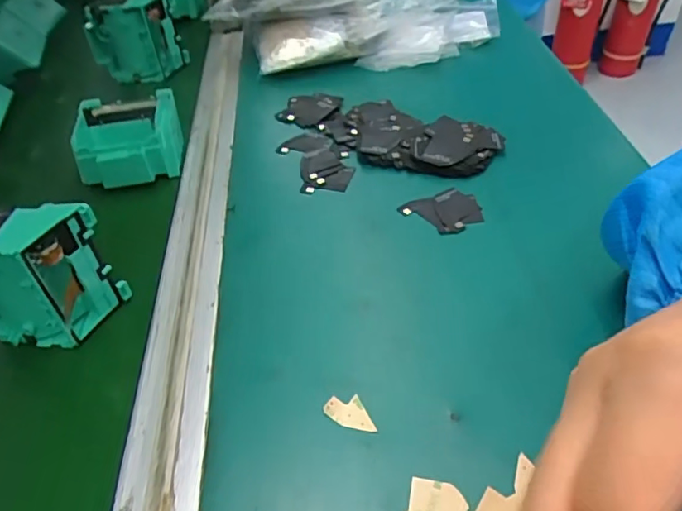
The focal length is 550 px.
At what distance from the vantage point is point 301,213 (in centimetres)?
37.5

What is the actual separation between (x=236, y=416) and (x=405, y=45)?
40.1 cm

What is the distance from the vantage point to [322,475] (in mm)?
242

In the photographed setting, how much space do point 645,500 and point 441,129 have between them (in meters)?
0.329

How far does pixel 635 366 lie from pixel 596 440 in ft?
0.066

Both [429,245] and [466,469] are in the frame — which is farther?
[429,245]

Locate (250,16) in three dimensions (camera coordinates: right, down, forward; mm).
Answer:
(-87, -230, 522)

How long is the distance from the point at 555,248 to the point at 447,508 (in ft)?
0.583

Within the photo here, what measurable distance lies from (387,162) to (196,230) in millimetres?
145

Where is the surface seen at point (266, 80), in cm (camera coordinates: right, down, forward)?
(-6.9, -16.1, 50.0)

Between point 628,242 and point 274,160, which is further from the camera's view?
point 274,160

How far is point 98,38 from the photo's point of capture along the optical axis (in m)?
0.522

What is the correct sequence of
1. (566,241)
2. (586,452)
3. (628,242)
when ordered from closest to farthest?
1. (586,452)
2. (628,242)
3. (566,241)

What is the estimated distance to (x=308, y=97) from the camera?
18.67 inches

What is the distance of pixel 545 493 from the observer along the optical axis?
5.27 inches

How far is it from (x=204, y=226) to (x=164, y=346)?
0.100 m

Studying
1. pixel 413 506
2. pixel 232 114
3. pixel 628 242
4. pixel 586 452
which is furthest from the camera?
pixel 232 114

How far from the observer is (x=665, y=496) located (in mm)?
116

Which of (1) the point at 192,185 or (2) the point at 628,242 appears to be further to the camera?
(1) the point at 192,185

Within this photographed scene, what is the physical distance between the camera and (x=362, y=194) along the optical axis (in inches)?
15.03

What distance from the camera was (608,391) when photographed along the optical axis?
0.444 ft

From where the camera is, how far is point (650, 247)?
0.216 metres

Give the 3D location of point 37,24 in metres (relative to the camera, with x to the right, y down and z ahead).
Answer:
(-0.329, -0.251, 0.591)
